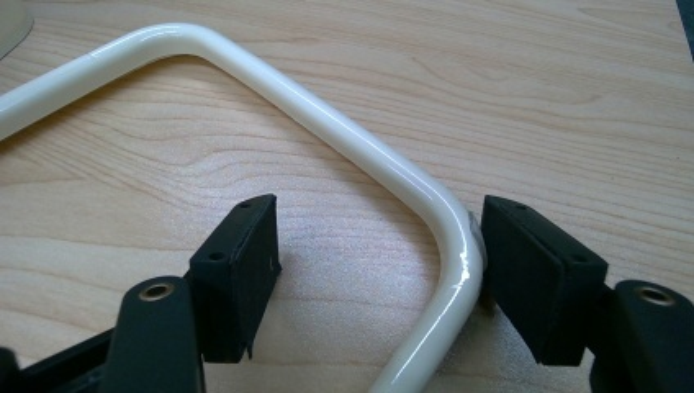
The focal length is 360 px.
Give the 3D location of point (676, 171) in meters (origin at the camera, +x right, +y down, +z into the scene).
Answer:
(0.117, -0.009, 0.125)

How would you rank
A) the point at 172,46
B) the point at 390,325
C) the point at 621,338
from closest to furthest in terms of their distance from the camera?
the point at 621,338 → the point at 390,325 → the point at 172,46

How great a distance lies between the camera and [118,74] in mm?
145

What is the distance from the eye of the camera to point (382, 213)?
0.117 m

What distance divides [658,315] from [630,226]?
2.90 inches

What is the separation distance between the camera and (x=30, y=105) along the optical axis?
0.435 feet

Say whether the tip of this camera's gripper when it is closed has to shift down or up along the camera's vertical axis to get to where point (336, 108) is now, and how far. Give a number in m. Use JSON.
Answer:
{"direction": "up", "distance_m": 0.038}

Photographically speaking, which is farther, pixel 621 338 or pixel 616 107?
pixel 616 107

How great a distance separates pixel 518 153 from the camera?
129mm

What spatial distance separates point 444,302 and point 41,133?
0.509 feet

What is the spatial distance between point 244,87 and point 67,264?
0.287ft

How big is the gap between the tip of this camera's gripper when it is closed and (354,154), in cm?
2.2

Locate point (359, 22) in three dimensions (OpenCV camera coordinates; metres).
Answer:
(0.006, -0.083, 0.168)

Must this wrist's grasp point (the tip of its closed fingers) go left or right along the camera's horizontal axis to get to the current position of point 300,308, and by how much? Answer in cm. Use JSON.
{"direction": "left", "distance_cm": 2.2}

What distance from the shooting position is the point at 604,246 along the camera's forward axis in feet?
0.364

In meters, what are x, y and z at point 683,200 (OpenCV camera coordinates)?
(0.114, 0.002, 0.119)

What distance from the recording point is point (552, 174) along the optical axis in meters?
0.125

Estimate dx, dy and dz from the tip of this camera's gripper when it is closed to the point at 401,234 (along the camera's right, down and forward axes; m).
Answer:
(0.009, 0.006, 0.001)

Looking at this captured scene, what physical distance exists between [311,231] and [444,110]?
0.072 meters

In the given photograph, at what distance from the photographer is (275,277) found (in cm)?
10.4

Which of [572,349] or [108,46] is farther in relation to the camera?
[108,46]

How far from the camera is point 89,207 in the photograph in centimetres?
11.8

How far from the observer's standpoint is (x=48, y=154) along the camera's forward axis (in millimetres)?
129

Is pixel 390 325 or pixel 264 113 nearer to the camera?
pixel 390 325

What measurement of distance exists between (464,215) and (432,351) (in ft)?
0.113

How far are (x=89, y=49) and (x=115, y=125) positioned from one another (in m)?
0.052

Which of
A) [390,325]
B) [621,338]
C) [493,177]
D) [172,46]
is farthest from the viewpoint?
[172,46]
